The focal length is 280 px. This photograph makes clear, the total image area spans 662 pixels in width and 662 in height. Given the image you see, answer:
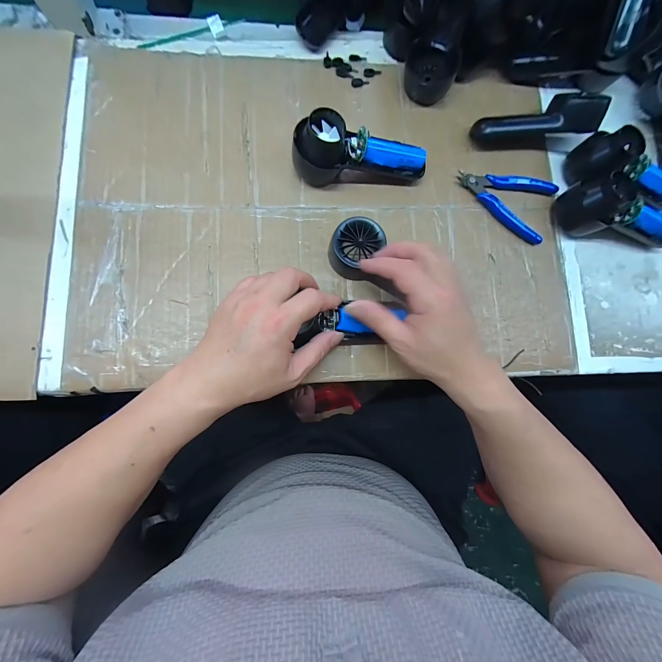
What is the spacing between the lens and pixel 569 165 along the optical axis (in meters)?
0.36

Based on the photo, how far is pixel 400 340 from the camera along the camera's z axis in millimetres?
247

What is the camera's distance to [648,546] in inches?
9.37

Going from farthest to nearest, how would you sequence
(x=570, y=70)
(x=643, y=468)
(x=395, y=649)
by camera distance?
1. (x=643, y=468)
2. (x=570, y=70)
3. (x=395, y=649)

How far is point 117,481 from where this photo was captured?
20.5 centimetres

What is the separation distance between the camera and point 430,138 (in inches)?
13.76

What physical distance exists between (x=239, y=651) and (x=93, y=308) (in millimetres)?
311

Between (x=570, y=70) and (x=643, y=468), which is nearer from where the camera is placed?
(x=570, y=70)

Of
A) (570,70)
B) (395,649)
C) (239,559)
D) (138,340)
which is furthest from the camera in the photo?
(570,70)

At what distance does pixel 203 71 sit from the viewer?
33.4 cm

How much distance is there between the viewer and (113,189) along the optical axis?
1.012 feet

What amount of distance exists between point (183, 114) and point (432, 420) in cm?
56.7

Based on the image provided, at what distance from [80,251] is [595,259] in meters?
0.59

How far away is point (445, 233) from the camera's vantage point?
33.7 cm

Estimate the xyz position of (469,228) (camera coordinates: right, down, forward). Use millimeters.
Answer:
(167, -122, 341)

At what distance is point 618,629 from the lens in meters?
0.19

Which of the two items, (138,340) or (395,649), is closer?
(395,649)

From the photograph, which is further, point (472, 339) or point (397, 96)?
point (397, 96)

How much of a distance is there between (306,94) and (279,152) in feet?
0.27

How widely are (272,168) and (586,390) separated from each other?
737 millimetres

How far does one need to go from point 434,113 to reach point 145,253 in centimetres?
38.2

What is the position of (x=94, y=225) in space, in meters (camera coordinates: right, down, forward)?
(-0.250, -0.112, 0.301)

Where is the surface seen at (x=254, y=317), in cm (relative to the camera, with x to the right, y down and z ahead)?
(-6.1, -1.1, 22.5)
